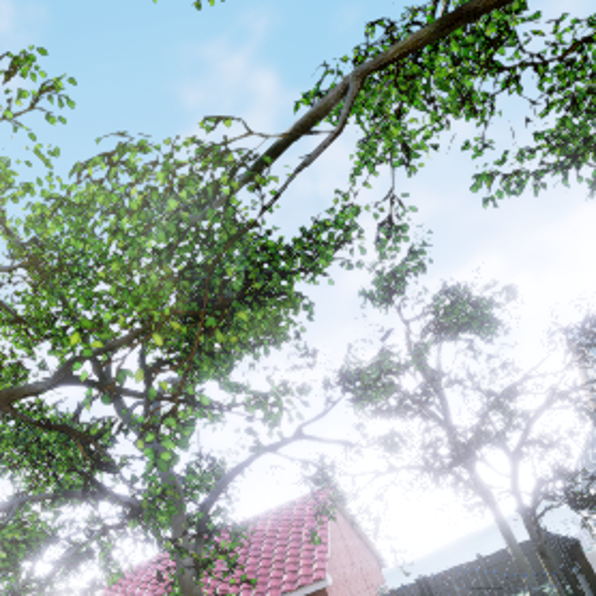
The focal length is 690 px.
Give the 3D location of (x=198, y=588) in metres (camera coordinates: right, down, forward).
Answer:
(-2.28, 6.42, 14.89)

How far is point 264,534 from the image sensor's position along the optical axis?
85.0 feet

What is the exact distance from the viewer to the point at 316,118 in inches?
327

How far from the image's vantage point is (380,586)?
29.1 m

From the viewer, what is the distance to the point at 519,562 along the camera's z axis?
30505mm

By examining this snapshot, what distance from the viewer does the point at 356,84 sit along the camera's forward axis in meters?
7.89

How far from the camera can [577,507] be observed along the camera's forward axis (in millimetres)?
17063

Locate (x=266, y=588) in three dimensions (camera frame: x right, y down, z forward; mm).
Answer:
(-1133, 9479, 22156)

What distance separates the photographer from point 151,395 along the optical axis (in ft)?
20.9

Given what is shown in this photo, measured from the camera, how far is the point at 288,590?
21373 millimetres

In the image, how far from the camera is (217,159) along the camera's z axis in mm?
7503
